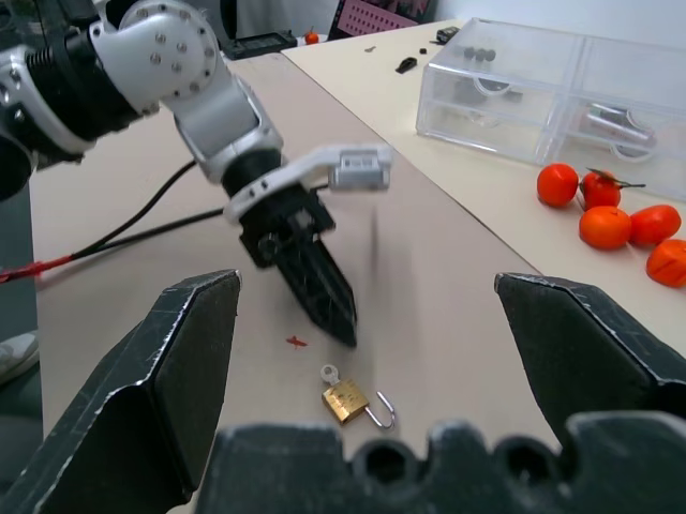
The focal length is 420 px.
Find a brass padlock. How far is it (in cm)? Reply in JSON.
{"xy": [344, 398], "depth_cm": 27.2}
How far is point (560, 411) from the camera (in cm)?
7.8
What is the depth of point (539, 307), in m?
0.085
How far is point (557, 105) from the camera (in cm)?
43.9
